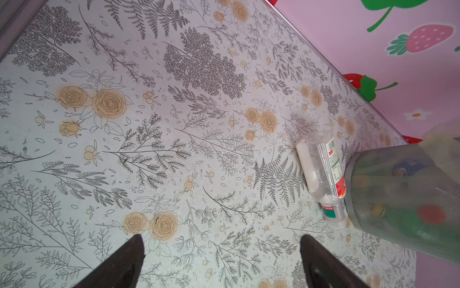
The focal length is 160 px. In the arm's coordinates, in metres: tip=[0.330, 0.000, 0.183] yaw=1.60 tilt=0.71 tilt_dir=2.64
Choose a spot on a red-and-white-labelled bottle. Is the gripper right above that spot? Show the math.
Red-and-white-labelled bottle: at (320, 169)
Spot straight below the gripper: (176, 200)
Gap right in the picture ≈ 0.262 m
Gap up in the picture ≈ 0.046 m
Picture right, in the arm's axes = (cos(yaw), sin(yaw)) = (cos(1.60), sin(1.60)) = (-0.029, 1.000)
Picture up, in the arm's axes = (-sin(yaw), cos(yaw)) = (-1.000, -0.029)
Move = gap right · picture right + gap up · picture up = 0.262 · (-0.029, 1.000) + 0.046 · (-1.000, -0.029) = (-0.054, 0.261) m
Target = tip + move = (0.330, 0.000) + (-0.054, 0.261) = (0.276, 0.261) m
Length of the move = √((-0.054)² + 0.261²) = 0.267 m
Lined up (within 0.02 m)? 0.267 ≥ 0.02, so no
